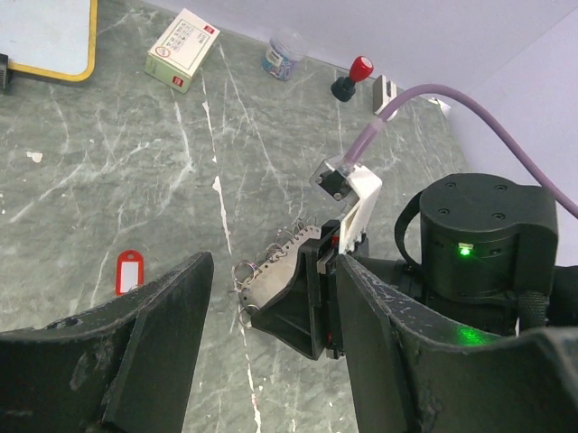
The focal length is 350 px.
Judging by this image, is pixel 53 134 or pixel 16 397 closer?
pixel 16 397

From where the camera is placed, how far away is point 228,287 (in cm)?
36.5

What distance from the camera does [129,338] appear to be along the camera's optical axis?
0.245 ft

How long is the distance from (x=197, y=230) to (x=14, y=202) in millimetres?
160

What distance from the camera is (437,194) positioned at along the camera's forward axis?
211mm

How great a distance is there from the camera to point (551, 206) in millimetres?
184

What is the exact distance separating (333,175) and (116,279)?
213 millimetres

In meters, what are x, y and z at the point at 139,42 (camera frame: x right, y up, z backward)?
(-0.192, 0.228, -0.454)

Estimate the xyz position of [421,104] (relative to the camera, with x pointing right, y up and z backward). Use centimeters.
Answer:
(30.1, 26.0, -79.6)

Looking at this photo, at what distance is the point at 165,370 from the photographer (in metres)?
0.096

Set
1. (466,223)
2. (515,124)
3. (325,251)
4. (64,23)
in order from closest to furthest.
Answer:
1. (466,223)
2. (325,251)
3. (64,23)
4. (515,124)

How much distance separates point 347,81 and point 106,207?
0.450 m

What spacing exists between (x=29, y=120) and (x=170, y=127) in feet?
0.450

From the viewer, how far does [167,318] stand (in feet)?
0.316

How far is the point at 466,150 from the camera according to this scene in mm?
849

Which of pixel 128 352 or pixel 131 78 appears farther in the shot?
pixel 131 78

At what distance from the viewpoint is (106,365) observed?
66 mm

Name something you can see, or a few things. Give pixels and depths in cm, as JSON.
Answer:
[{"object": "fob", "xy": [129, 271], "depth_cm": 31.9}]
